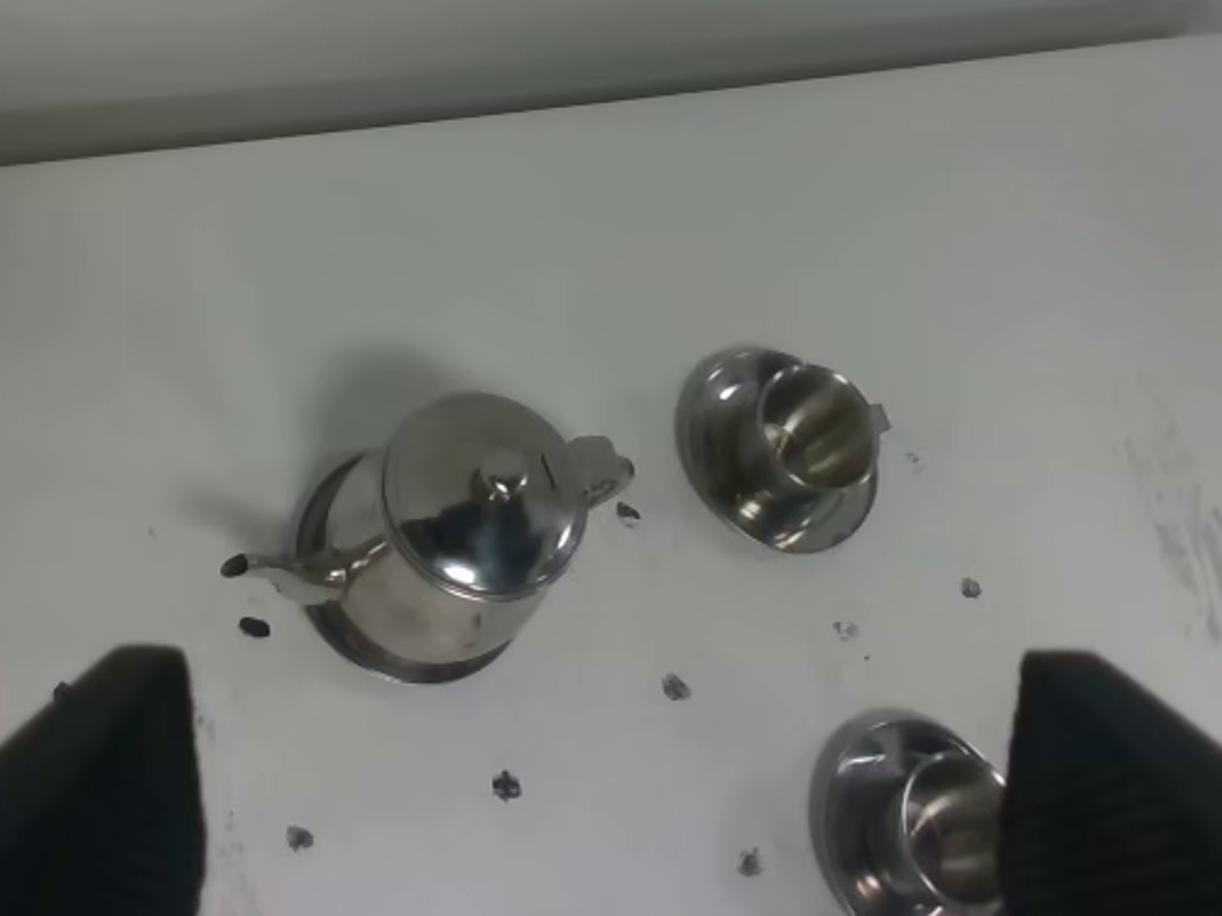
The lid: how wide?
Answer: About 6.5 cm.
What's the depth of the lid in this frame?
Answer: About 47.5 cm.
